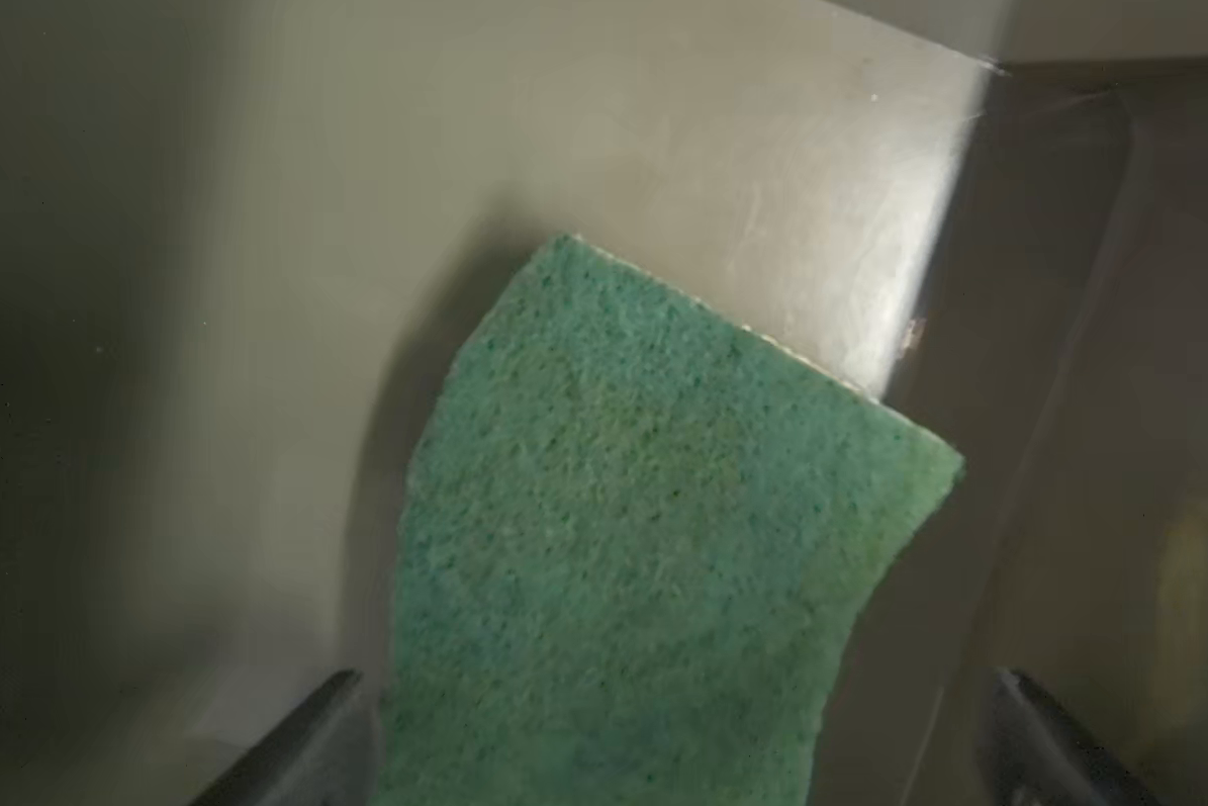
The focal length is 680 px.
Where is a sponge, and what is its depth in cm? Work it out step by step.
Position in the image: (664, 504)
Edge pixels: (398, 565), (816, 734)
Span in pixels = sqrt((816 - 398)^2 + (734 - 565)^2) = 451 px
True span ≈ 6.5 cm
Distance = focal length * true span / span in pixels = 680 * 6.5 / 451 = 9.8 cm
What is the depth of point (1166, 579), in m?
0.088
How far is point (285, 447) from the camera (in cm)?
11.0
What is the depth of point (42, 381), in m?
0.105
